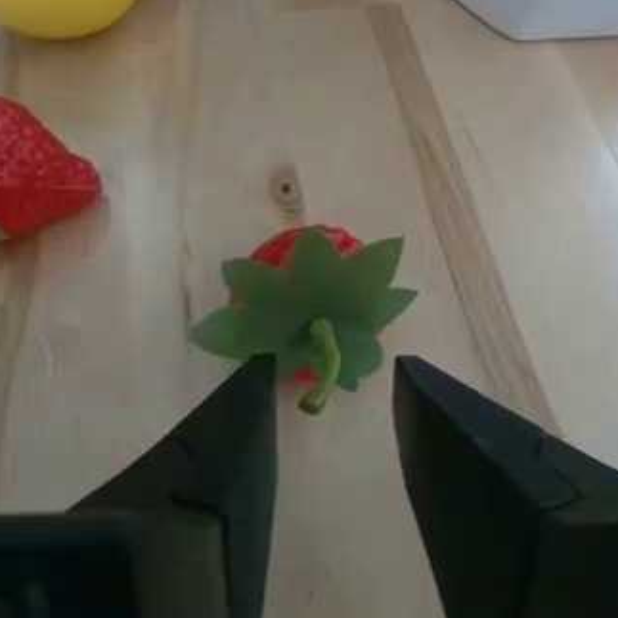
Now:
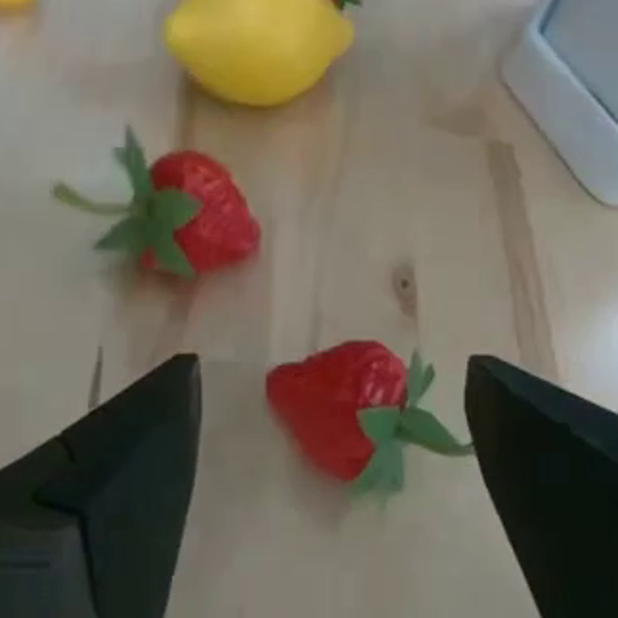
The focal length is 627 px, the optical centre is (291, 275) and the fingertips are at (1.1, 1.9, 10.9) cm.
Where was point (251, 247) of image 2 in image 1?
[94, 189]
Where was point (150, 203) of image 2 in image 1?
out of view
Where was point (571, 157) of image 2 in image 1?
out of view
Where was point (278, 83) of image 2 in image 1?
[95, 4]
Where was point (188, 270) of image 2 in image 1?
out of view
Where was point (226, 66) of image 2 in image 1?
out of view
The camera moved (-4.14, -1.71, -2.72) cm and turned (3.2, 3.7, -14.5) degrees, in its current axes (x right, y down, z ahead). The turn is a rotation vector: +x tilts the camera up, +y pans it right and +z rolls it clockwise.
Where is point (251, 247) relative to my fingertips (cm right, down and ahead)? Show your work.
In image 1: (94, 189)
Lens distortion: small
Without the rotation = (94, 189) rotated by (-3.2, -3.7, 14.5) degrees = (75, 170)
Disparity in x = 75 - 251 = -176 px
Pixels from centre = 75 - 291 = -216 px
Depth = (focal length · move right - pixels from centre · move ahead) / disparity = (627 · (-4.14) - (-216) · (-2.72)) / (-176) = (-2595.78 - 587.52) / (-176) = -3183.3 / (-176) = 18.1 cm
Right of the camera = (x - centre x) · depth / focal length = (251 - 291) · 18.1 / 627 = -1.2 cm
Down from the camera = (y - centre y) · depth / focal length = (247 - 275) · 18.1 / 627 = -0.8 cm
Offset = (right, down, depth) - fingertips = (-1.2, -0.8, 18.1) - (1.1, 1.9, 10.9) = (-2.3, -2.7, 7.2) cm
Between the fingers? no
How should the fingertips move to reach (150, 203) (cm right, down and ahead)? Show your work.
In image 1: out of view, so can't triangulate
Depth ≈ 15.5 cm
Right of the camera = (x - centre x) · depth / focal length = (150 - 291) · 15.5 / 627 = -3.5 cm
Down from the camera = (y - centre y) · depth / focal length = (203 - 275) · 15.5 / 627 = -1.8 cm
Offset = (right, down, depth) - fingertips = (-3.5, -1.8, 15.5) - (1.1, 1.9, 10.9) = (-4.6, -3.7, 4.6) cm
Between the fingers? no
